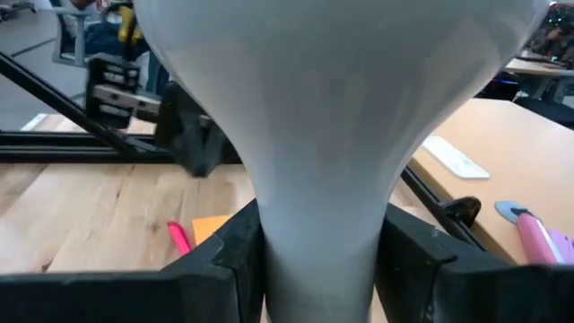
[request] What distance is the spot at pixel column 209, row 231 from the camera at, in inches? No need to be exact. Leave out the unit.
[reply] 15
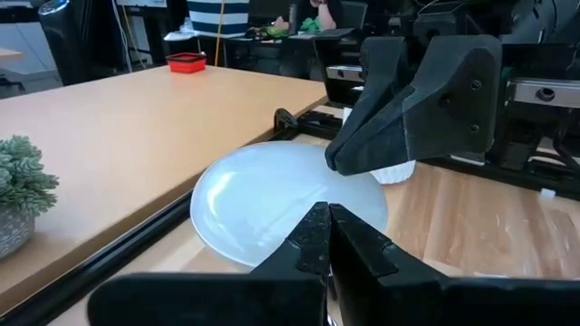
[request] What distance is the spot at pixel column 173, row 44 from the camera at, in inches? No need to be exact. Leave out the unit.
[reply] 94
